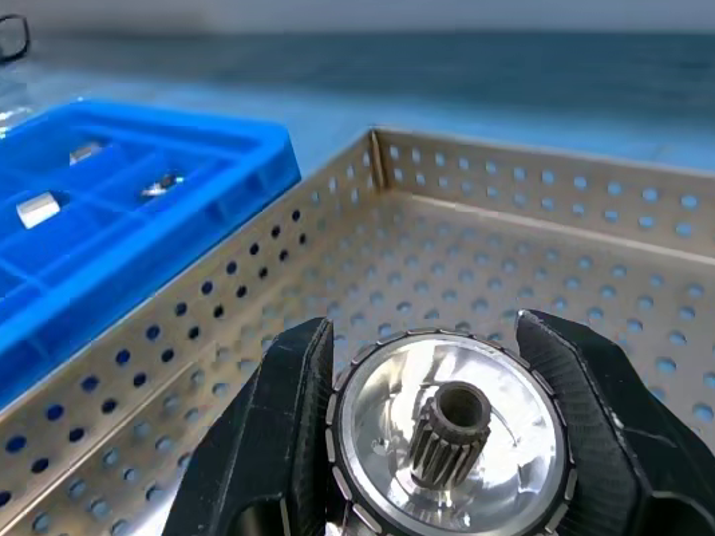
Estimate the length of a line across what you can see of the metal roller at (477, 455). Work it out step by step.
Actual size ≈ 3.4 cm
Edge pixels: (332, 478), (567, 442)
Size in the image = sqrt((567 - 332)^2 + (478 - 442)^2) = 238 px
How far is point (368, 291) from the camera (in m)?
0.245
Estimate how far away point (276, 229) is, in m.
0.259
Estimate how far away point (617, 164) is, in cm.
22.2
